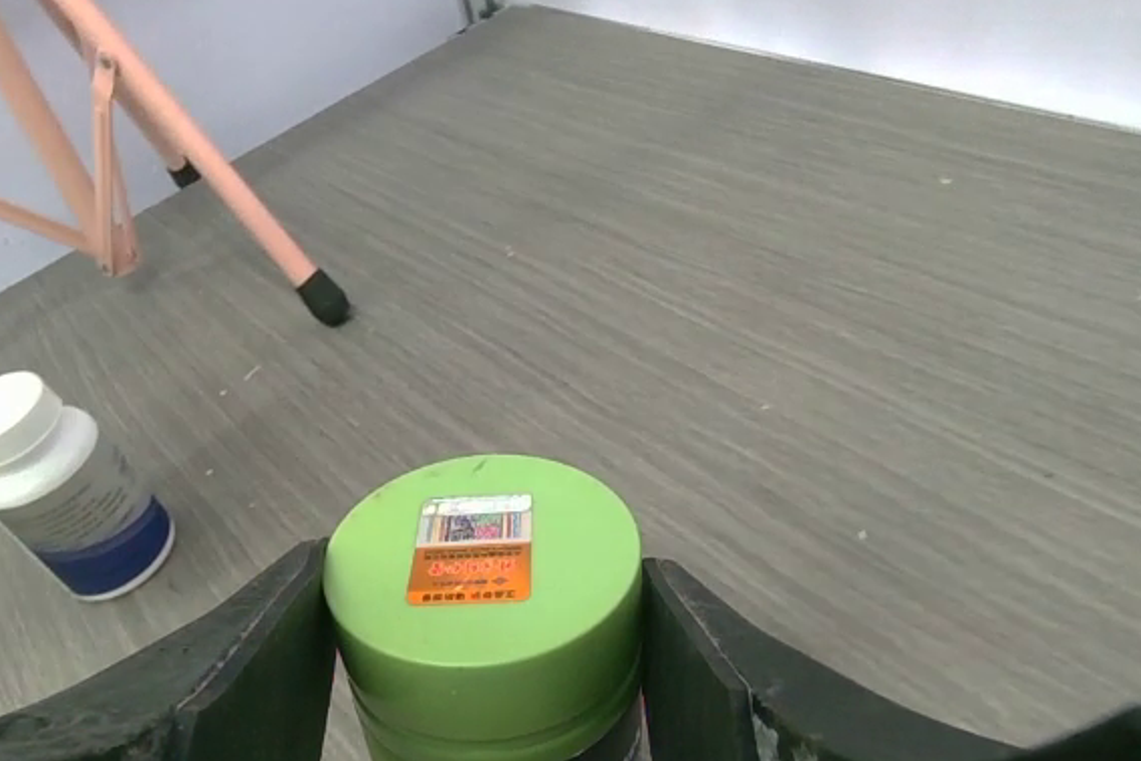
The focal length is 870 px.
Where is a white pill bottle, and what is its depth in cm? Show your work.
Location: (55, 486)
Opposite edges: (10, 533), (104, 439)
Size in pixels = sqrt((104 - 10)^2 + (533 - 439)^2) = 133 px
Actual size ≈ 4.7 cm
Depth = focal length * actual size / size in pixels = 870 * 4.7 / 133 = 30.7 cm
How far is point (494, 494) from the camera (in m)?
0.14
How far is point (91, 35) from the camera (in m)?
0.38
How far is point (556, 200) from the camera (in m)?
0.48
